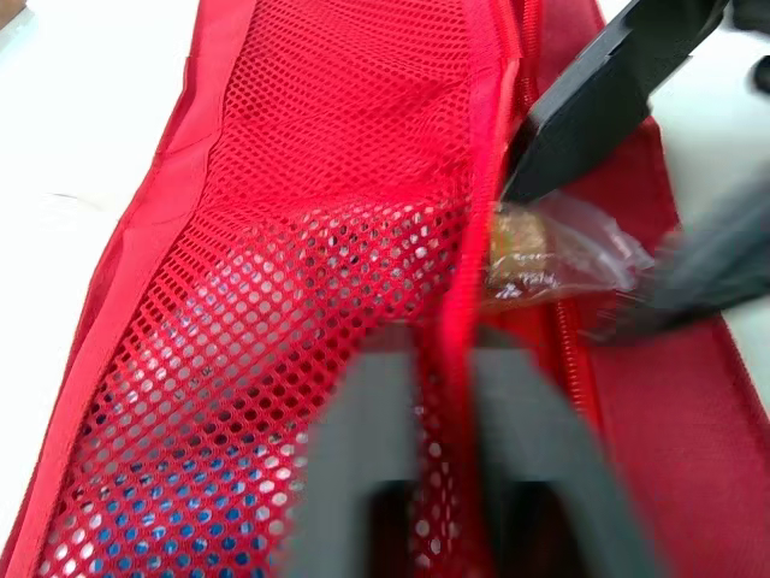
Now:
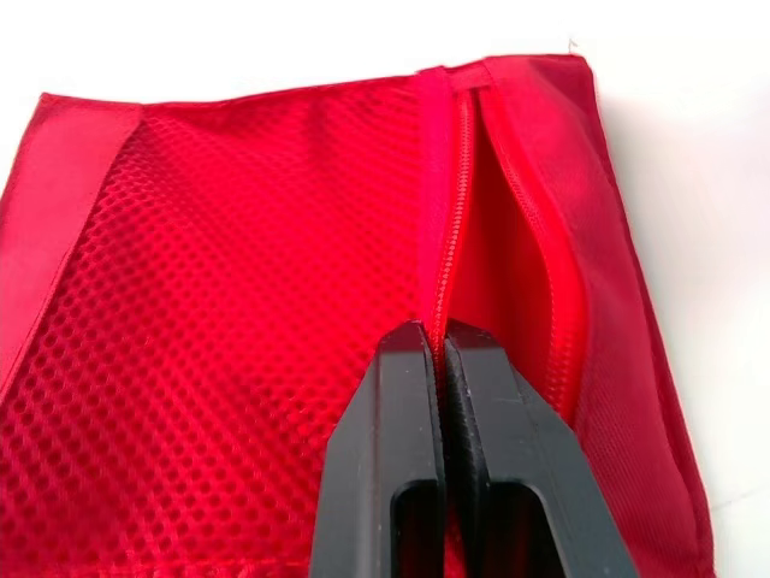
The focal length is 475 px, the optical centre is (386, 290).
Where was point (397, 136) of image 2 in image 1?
out of view
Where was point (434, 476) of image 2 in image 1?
on the gripper
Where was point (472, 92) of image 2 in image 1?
out of view
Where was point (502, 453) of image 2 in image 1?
on the gripper
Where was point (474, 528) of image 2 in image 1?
on the gripper
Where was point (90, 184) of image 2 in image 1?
out of view
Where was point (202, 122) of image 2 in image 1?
out of view
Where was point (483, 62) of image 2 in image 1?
out of view
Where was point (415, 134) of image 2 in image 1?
out of view
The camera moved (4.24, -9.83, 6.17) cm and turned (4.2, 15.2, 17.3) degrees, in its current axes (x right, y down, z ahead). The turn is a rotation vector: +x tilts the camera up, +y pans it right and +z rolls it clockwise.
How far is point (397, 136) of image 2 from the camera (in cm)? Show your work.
In image 1: out of view, so can't triangulate
Depth ≈ 12.9 cm
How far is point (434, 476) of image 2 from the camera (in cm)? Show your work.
In image 1: it moves with the camera, so can't triangulate
Depth ≈ 5.8 cm
